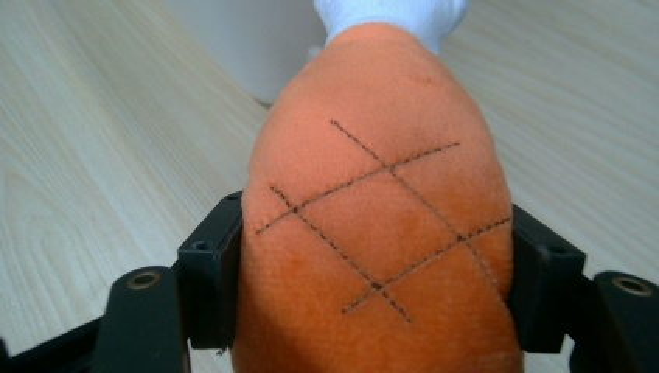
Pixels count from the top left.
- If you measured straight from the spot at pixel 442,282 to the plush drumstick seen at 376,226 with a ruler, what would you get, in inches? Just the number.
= 0.7
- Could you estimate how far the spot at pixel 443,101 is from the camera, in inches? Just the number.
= 3.1
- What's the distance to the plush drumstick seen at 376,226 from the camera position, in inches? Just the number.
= 2.7
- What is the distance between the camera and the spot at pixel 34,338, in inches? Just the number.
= 6.5
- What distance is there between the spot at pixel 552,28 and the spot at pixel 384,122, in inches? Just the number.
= 10.0
